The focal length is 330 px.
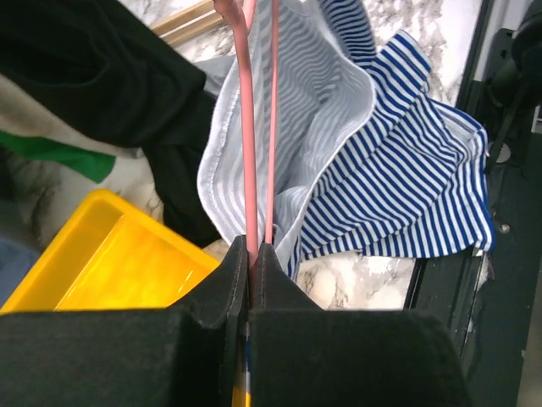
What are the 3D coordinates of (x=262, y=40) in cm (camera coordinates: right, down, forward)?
(-0.6, -8.5, 16.8)

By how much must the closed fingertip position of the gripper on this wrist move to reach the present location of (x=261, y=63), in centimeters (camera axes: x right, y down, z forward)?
(0.0, -9.5, 2.5)

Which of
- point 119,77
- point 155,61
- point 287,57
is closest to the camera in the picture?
point 287,57

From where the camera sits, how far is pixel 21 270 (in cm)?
36.5

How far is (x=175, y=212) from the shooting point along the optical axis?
15.54 inches

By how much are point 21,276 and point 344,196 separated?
0.371m

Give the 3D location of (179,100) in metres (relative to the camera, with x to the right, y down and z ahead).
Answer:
(-0.097, -0.111, 0.343)

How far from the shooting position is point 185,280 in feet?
1.287

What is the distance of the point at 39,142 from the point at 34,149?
0.037ft

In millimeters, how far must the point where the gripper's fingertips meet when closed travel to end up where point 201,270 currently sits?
263

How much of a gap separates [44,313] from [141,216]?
0.339 metres

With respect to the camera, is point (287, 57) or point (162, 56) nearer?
point (287, 57)

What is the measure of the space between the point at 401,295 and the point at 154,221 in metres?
0.289

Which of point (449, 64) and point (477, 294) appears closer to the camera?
point (477, 294)

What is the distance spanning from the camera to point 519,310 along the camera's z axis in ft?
1.215

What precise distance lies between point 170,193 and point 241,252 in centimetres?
29.3

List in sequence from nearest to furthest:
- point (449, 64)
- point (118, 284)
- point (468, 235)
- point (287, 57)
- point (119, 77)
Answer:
point (287, 57)
point (119, 77)
point (468, 235)
point (118, 284)
point (449, 64)

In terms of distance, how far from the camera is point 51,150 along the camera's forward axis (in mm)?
365

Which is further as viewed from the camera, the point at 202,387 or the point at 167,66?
the point at 167,66

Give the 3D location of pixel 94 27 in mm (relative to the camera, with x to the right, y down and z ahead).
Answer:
(-160, -161, 294)

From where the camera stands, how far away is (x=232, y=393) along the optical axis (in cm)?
7.0

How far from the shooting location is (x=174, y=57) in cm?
35.5

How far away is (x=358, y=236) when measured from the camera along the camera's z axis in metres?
0.372

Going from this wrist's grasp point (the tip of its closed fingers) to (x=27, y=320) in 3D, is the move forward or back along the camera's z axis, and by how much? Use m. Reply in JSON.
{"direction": "back", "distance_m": 0.116}

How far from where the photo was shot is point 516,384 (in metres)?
0.352

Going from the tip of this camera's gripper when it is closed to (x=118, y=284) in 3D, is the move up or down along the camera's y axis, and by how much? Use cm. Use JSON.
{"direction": "down", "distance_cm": 7.3}

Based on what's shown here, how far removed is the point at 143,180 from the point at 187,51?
0.202m
